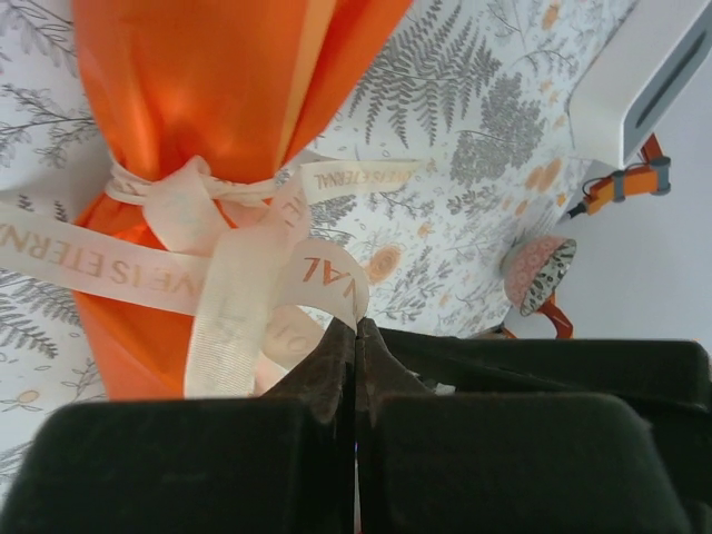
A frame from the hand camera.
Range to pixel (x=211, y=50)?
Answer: Somewhere near 15 centimeters.
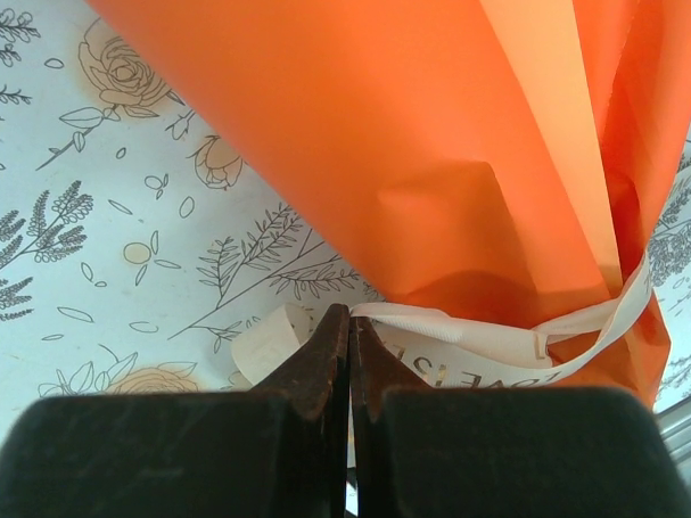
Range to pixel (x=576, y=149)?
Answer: Somewhere near 12 centimeters.
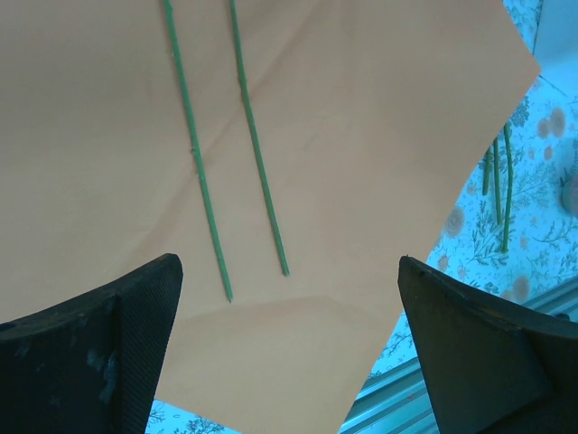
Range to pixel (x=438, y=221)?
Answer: Somewhere near 43 centimeters.
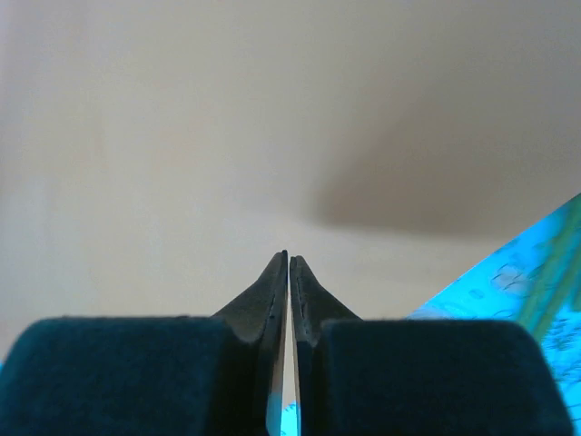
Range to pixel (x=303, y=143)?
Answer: Somewhere near 17 centimeters.
